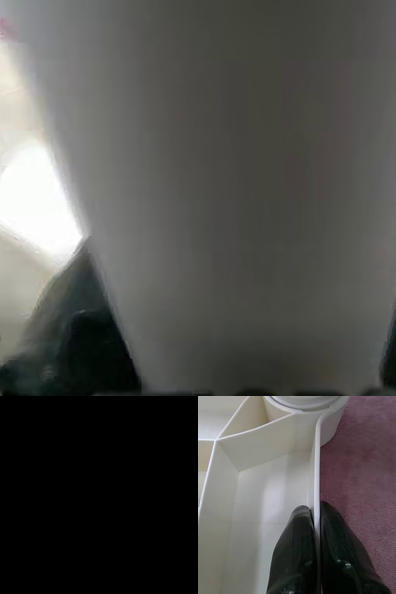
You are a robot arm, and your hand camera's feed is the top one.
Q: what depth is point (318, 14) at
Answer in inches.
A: Maybe 1.8in.
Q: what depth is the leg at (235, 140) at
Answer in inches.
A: Maybe 2.0in.
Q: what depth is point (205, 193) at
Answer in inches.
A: Maybe 2.2in.
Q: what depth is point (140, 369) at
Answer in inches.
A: Maybe 2.7in.
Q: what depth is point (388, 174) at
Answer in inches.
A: Maybe 2.4in.
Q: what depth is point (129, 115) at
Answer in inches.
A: Maybe 2.0in.
